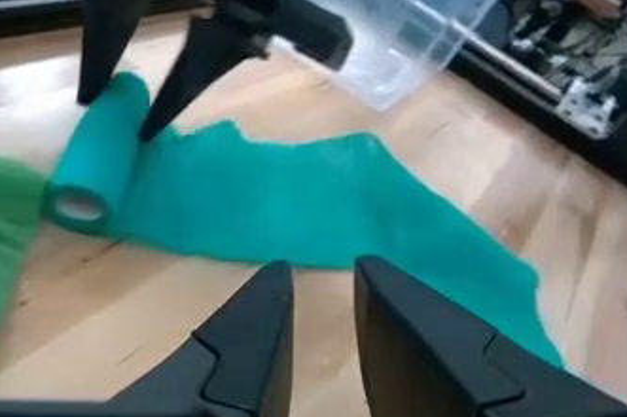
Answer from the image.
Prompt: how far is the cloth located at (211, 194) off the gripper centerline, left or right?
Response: 3.8 centimetres left.

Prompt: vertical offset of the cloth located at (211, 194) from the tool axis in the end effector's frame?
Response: 6.9 centimetres down.

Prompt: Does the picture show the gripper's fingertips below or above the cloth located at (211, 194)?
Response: Below.

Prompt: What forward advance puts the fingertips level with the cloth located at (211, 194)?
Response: Approx. 22.2 centimetres.

